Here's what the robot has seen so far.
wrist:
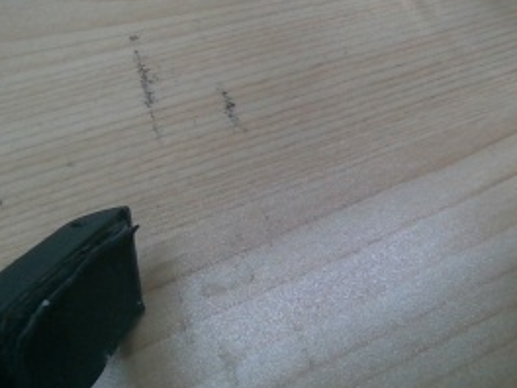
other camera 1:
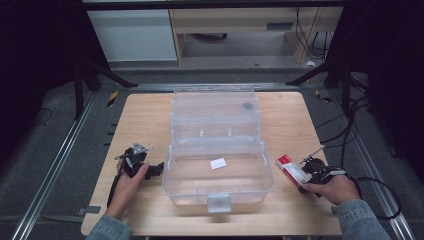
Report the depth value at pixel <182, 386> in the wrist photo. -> Roughly 9.0cm.
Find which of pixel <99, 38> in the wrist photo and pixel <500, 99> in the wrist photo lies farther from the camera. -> Pixel <99, 38> in the wrist photo.
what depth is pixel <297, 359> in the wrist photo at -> Roughly 9.0cm.
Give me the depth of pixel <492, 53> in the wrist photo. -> Roughly 12.5cm.
